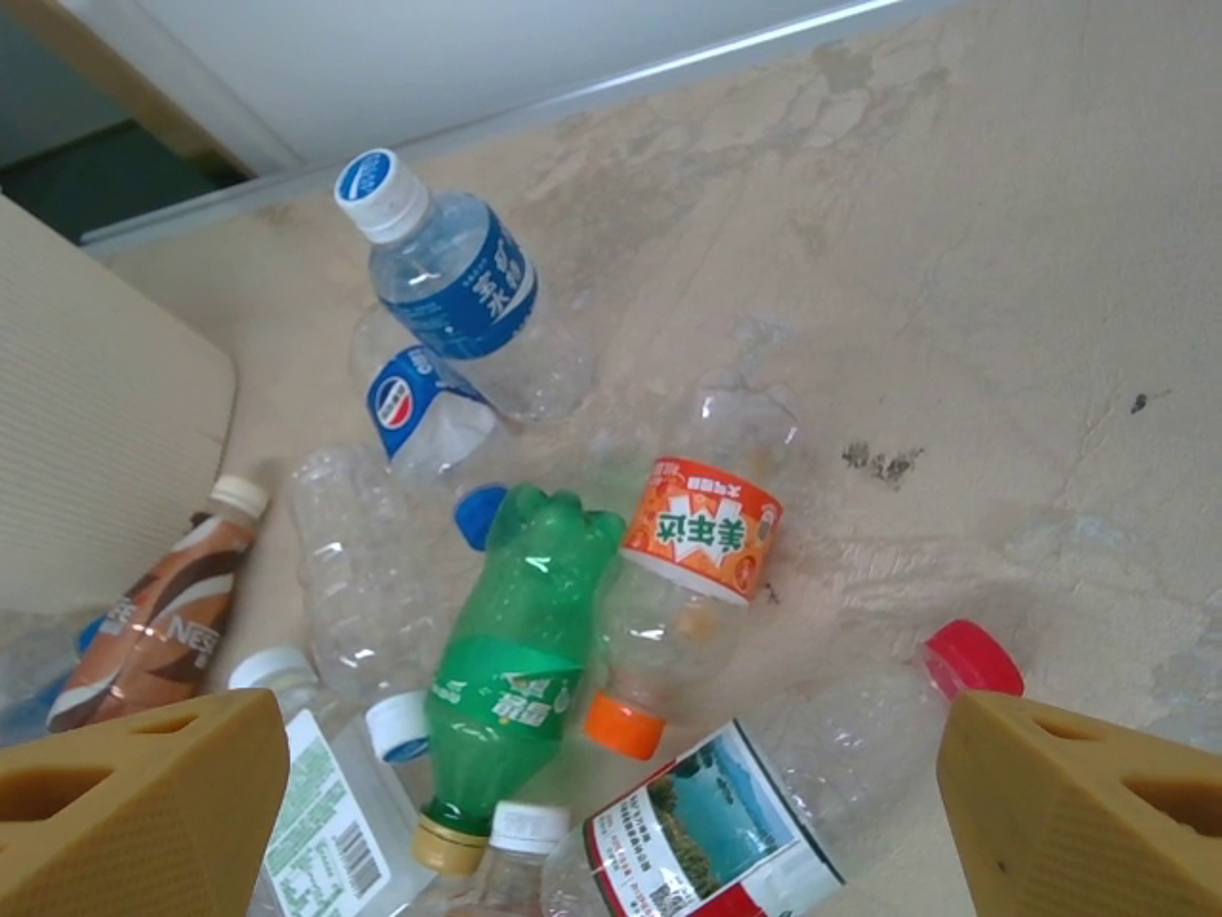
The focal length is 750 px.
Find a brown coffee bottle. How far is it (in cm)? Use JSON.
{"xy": [153, 612], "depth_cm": 41.5}
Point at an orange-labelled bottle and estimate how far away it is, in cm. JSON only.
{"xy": [699, 545], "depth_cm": 28.6}
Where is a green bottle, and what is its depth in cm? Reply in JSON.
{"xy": [506, 669], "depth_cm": 30.1}
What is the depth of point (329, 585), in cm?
35.8
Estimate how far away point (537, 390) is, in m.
0.39
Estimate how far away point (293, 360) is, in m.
0.54
